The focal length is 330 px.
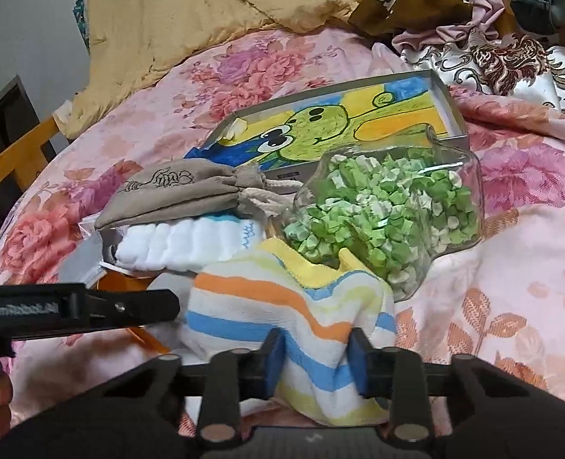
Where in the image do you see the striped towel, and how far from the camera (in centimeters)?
(267, 304), 14.9 centimeters

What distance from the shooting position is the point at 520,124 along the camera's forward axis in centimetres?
25.0

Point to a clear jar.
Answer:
[400,206]

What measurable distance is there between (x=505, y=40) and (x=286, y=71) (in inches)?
19.32

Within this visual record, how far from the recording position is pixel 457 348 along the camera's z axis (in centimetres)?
14.9

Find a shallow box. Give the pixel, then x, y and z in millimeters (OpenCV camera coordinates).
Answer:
(445, 95), at (208, -182, 371)

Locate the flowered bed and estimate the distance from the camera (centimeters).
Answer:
(556,260), 15.4 centimeters

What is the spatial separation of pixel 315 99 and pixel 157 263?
41.8cm

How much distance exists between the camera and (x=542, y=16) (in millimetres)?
264

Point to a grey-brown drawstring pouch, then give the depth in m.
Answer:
(178,197), 0.249 m

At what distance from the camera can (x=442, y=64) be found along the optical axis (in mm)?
448

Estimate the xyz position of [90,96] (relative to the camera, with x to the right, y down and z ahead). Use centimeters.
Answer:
(-63.3, -44.3, 88.2)

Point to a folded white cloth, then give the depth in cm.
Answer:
(186,237), 24.2 cm

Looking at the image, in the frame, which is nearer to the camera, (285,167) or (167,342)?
(167,342)

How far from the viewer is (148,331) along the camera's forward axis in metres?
0.209

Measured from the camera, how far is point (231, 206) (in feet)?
0.893

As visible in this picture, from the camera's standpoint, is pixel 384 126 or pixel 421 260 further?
pixel 384 126

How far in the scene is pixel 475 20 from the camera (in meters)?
0.441

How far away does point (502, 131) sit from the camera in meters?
0.280

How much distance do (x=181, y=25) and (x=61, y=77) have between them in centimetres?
89.6

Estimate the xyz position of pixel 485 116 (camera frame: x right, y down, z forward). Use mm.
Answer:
(217, -130, 297)

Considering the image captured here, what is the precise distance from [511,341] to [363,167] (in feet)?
0.591

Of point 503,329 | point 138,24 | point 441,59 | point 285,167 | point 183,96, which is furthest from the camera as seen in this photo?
point 138,24
